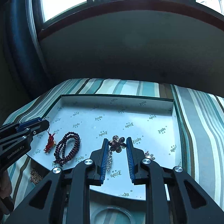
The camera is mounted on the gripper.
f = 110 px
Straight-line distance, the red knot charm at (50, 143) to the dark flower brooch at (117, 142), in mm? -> 177
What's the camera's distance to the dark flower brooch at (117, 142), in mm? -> 119
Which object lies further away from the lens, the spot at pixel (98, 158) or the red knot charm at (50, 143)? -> red knot charm at (50, 143)
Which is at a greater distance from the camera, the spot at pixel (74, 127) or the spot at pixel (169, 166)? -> spot at pixel (74, 127)
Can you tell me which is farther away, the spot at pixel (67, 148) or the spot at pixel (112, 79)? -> spot at pixel (112, 79)
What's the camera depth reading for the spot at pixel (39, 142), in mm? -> 227
